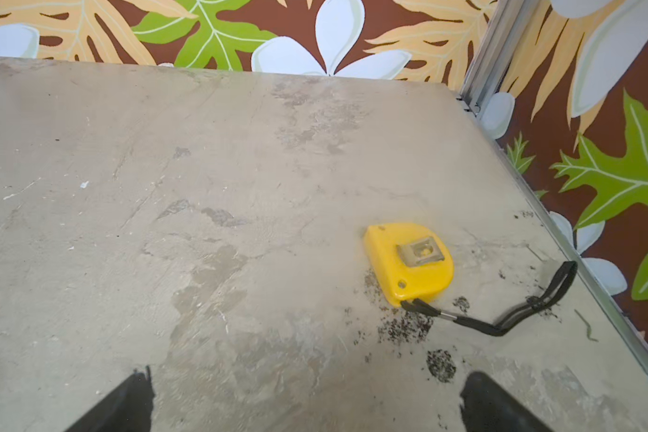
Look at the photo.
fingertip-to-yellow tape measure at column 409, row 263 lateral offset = right 7.1 centimetres
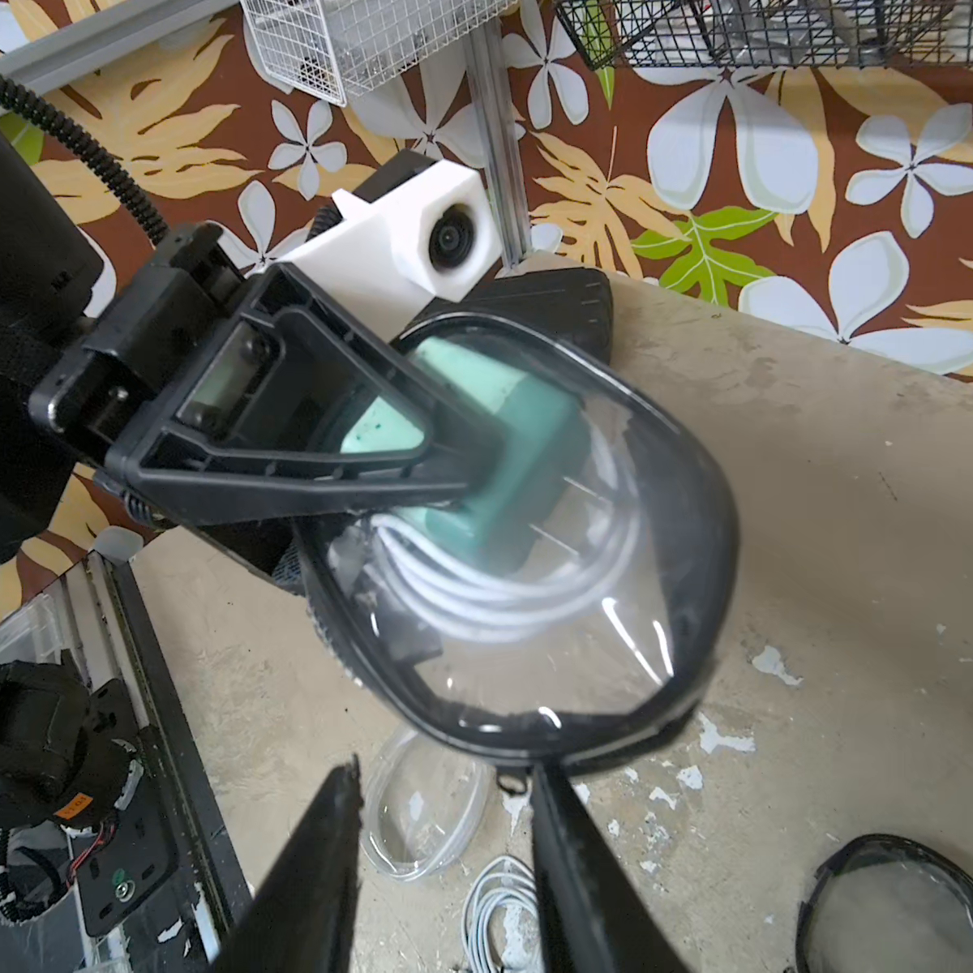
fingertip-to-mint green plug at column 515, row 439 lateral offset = right 1.5 centimetres
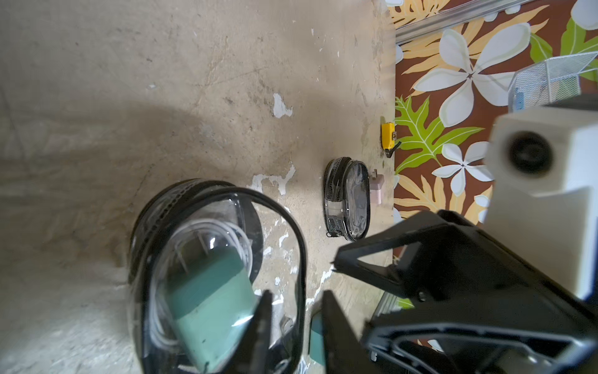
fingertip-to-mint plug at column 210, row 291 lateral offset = left 4.5 centimetres
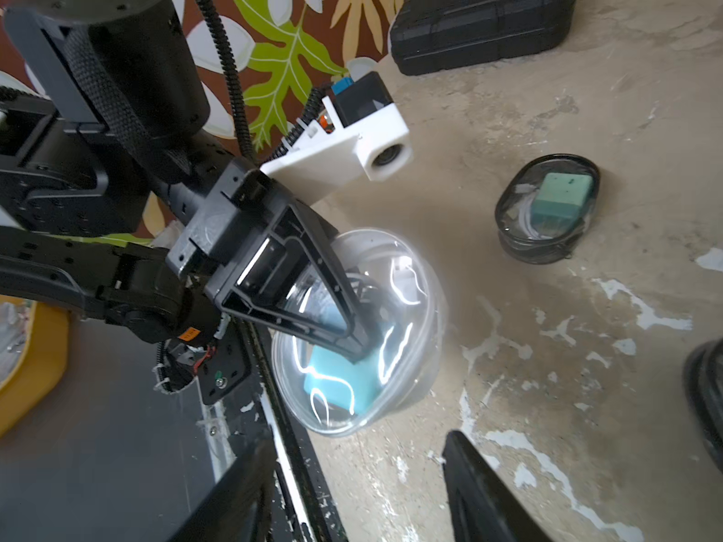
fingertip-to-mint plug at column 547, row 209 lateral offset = right 18.4 centimetres
